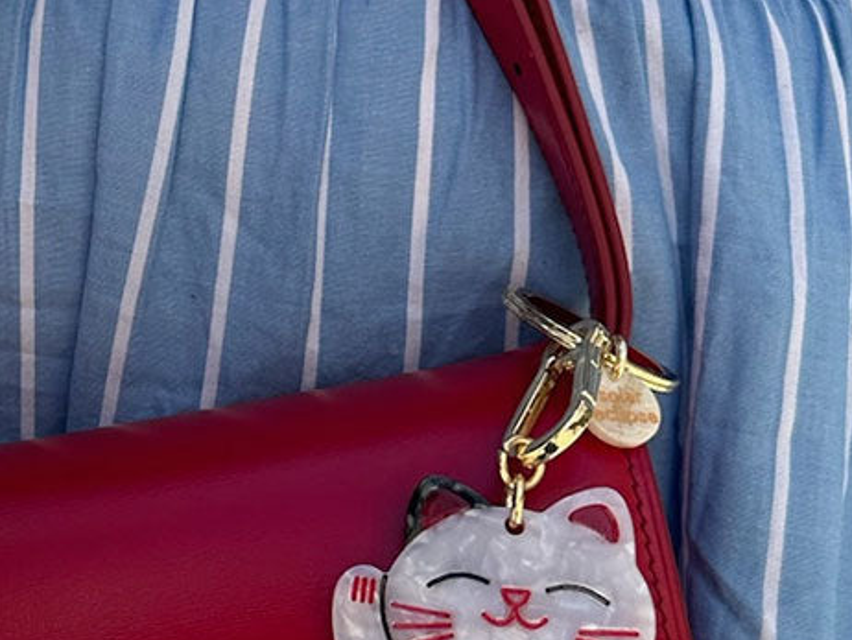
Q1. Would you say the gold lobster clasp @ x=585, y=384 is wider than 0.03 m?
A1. No.

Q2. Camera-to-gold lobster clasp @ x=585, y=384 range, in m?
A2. 0.516

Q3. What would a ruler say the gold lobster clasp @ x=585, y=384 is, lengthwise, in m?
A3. 0.037

